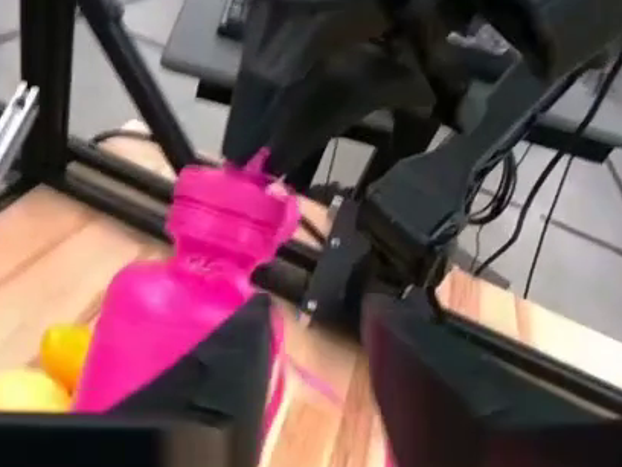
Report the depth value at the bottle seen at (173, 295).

16.7 centimetres

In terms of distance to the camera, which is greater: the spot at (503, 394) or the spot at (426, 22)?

the spot at (426, 22)

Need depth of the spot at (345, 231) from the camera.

56.4 centimetres

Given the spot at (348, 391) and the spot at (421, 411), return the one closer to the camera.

the spot at (421, 411)

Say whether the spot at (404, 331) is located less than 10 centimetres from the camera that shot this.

yes

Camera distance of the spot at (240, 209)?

17.8 centimetres

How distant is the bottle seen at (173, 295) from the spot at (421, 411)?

11.1 centimetres

